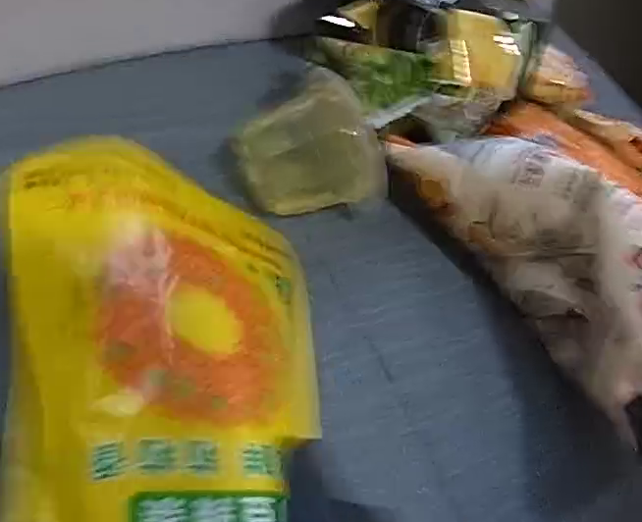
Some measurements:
Straight-line distance, the point at (99, 436) to the point at (329, 407)?
(A) 2.9 in
(B) 1.3 in
A
How far away does the point at (387, 56) sit from the point where this was shot?
(A) 7.8 in
(B) 12.7 in
(C) 4.8 in
A
For the log: distance between the point at (387, 56) and the point at (513, 515)?
(A) 10.5 in
(B) 3.3 in
(C) 5.9 in
C
Is the point at (99, 436) in front of the point at (208, 179), as seen from the camera?
(A) Yes
(B) No
A
Which is closest to the camera between the point at (329, 407) and the point at (274, 4)?
(A) the point at (329, 407)
(B) the point at (274, 4)
A
What's the distance from my viewpoint to the point at (382, 353)?
(A) 9.9 in
(B) 21.3 in
(C) 6.7 in
(D) 14.5 in
C
What distance separates the point at (274, 4) from the point at (382, 353)?
(A) 10.3 in
(B) 5.9 in
B
